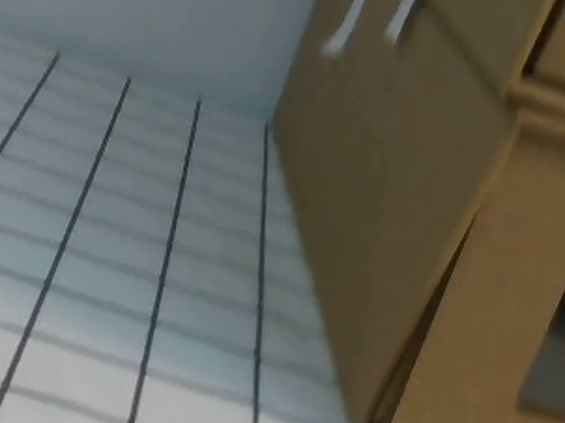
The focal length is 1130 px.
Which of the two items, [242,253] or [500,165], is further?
[242,253]

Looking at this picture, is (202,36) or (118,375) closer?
(118,375)

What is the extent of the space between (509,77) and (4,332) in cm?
20.9

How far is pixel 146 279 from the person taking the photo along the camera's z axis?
509 mm

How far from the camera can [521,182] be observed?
411 mm

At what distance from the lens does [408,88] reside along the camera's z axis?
506 mm

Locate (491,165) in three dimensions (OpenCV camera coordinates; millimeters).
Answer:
(73, -16, 406)

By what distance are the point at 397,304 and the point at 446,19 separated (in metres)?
0.123

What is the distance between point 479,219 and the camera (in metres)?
0.415

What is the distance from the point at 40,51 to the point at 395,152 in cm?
31.2

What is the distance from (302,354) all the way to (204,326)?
4.6 centimetres

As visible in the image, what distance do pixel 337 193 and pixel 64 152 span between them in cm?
14.9

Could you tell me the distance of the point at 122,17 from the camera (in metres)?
0.724

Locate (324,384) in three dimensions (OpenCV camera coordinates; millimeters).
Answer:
(18, 74, 484)

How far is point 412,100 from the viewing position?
1.632 ft

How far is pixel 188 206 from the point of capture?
1.955ft

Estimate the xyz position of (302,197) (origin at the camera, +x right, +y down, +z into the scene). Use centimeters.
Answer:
(1.1, -0.8, 62.6)

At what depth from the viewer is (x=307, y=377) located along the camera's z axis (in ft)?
1.588

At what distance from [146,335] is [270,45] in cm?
31.2

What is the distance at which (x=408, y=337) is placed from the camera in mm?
434

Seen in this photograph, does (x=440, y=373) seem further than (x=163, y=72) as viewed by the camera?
No
